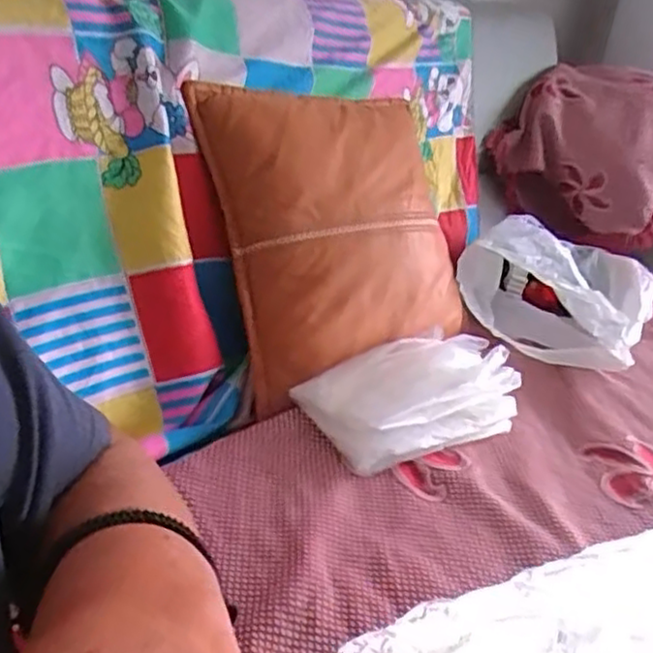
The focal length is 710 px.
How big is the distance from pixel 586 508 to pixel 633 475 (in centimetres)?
7.5

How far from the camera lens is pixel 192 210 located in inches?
32.25

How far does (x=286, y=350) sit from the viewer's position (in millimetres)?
797

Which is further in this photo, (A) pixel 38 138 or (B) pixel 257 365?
(B) pixel 257 365

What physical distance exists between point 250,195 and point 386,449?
0.347m

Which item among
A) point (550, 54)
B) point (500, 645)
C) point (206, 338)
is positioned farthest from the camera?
point (550, 54)

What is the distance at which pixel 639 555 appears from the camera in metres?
0.601

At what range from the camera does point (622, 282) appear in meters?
1.076

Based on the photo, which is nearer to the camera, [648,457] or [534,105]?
[648,457]

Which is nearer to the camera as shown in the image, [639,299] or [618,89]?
[639,299]

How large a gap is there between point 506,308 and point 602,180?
13.58 inches

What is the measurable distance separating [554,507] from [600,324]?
37.9 cm

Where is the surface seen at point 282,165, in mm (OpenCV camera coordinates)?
(-53, -193, 854)

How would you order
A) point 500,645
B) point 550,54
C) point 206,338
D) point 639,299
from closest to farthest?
point 500,645
point 206,338
point 639,299
point 550,54

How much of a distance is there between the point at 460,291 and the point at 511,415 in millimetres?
230

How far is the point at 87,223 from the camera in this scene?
74.4 cm

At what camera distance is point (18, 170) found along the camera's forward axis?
0.705 metres

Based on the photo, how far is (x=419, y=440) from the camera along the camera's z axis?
0.758 meters

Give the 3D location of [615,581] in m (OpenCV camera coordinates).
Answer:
(0.224, 0.198, 0.555)

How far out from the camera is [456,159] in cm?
123.4

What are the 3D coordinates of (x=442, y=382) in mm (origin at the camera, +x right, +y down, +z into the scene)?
(128, 62, 788)

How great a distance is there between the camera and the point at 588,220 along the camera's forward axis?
4.264ft

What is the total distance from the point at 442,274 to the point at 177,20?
45.6 cm
